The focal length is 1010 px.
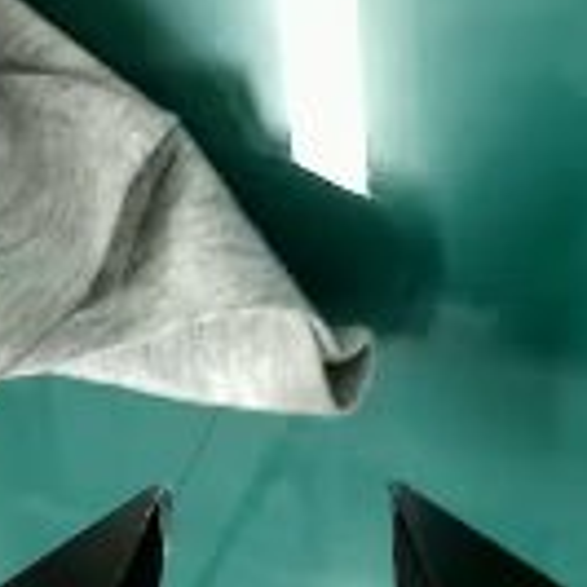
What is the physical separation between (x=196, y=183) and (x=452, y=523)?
0.07m

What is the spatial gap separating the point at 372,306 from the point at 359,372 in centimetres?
1.6

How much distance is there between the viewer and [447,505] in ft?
0.66

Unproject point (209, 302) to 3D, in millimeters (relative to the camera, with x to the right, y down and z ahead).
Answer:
(-14, 1, 168)

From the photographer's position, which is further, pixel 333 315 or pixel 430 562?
pixel 333 315

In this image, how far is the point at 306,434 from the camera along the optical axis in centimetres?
20.5

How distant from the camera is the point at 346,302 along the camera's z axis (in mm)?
188

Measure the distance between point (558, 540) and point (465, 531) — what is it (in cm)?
6.0

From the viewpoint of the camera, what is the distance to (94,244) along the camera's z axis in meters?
0.17

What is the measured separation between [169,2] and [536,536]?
0.12m

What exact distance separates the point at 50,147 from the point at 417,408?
0.08 metres

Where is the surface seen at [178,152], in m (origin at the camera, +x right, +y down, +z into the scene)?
(-0.020, -0.024, 0.175)

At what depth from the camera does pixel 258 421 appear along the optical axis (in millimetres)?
209

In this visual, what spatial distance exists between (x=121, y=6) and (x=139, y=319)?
0.180 ft

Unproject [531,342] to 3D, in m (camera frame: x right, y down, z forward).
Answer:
(0.041, 0.009, 0.179)

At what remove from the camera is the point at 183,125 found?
0.596 feet

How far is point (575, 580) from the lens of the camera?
0.20 m

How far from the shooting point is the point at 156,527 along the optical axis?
15.3 cm

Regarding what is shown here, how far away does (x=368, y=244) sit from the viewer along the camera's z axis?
0.18 metres
